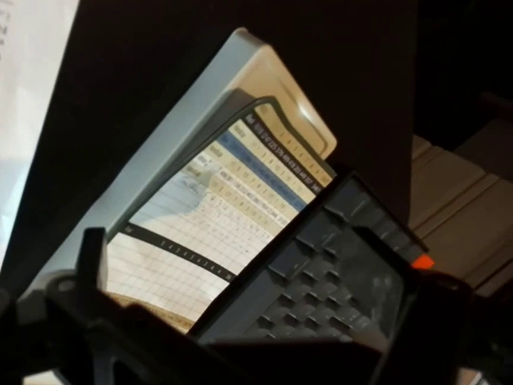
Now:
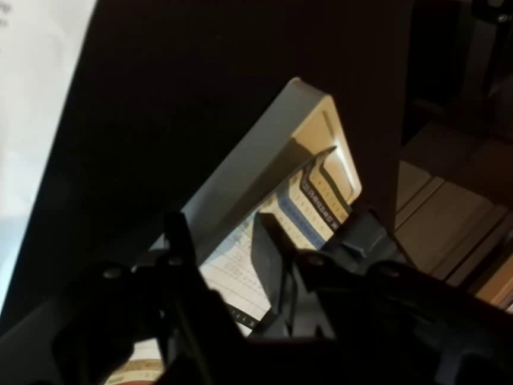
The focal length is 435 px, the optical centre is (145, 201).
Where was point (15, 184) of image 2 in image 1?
[25, 116]
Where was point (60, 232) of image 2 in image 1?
[63, 162]
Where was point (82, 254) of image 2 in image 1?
[82, 184]
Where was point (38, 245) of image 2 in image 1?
[44, 171]
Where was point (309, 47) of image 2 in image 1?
[295, 12]
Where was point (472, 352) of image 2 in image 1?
on the gripper
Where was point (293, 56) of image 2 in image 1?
[279, 19]
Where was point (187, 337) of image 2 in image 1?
on the gripper
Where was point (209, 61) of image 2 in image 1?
[196, 21]
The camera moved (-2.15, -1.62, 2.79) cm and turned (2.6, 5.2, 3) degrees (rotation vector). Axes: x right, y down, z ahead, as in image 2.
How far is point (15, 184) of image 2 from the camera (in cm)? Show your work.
Same point in image 1: (25, 116)
Lens distortion: small
Corrected for the turn = (25, 116) rotated by (-2.6, -5.2, -3) degrees = (-22, 142)
Disparity in y = 142 − 184 = -42 px
Pixels from centre = 142 − 201 = -59 px
Depth = (focal length × move down − pixels from centre × move ahead) ÷ disparity = (435 × (-1.62) − (-59) × 2.79) ÷ (-42) = (-704.7 − (-164.61)) ÷ (-42) = -540.09 ÷ (-42) = 12.9 cm
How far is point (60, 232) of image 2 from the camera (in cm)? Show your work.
Same point in image 1: (63, 162)
Lens distortion: small
Corrected for the turn = (63, 162) rotated by (-2.6, -5.2, -3) degrees = (20, 187)
Disparity in y = 187 − 232 = -45 px
Pixels from centre = 187 − 201 = -14 px
Depth = (focal length × move down − pixels from centre × move ahead) ÷ disparity = (435 × (-1.62) − (-14) × 2.79) ÷ (-45) = (-704.7 − (-39.06)) ÷ (-45) = -665.64 ÷ (-45) = 14.8 cm
